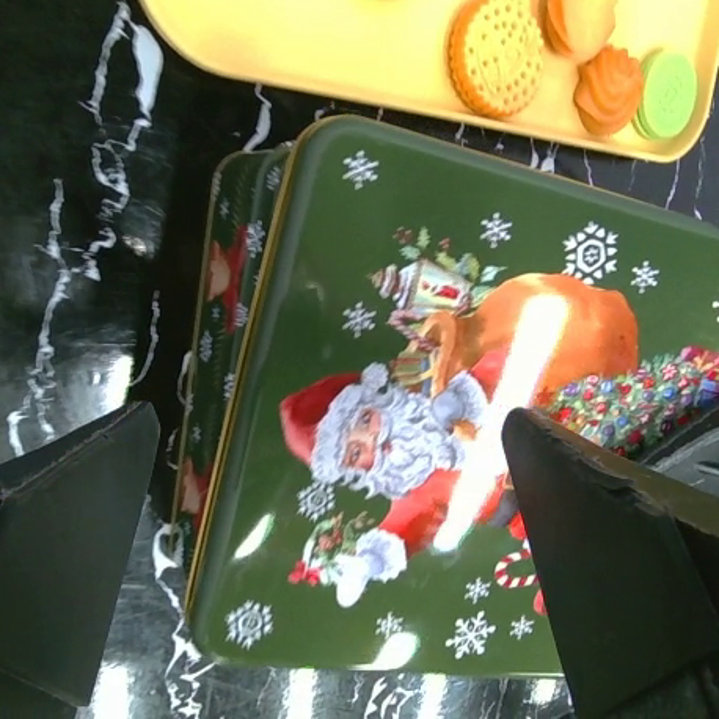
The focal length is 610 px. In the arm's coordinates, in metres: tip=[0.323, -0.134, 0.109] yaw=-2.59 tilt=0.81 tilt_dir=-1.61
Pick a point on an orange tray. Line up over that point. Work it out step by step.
Orange tray: pixel (289, 36)
Where the gripper would land: (287, 401)
Gap right in the image ≈ 0.035 m
Gap up in the image ≈ 0.112 m
Image right, in the arm's axes = (cos(yaw), sin(yaw)) = (cos(-2.59), sin(-2.59)) = (-0.852, -0.524)
Image up, in the arm's axes = (-sin(yaw), cos(yaw)) = (0.524, -0.852)
Move = gap right × image right + gap up × image up = 0.035 × (-0.852, -0.524) + 0.112 × (0.524, -0.852) = (0.029, -0.114) m
Target = tip + move = (0.323, -0.134) + (0.029, -0.114) = (0.352, -0.248) m
Distance to move = √(0.029² + (-0.114)²) = 0.118 m
Lined up already (within 0.02 m)? 0.118 ≥ 0.02, so no
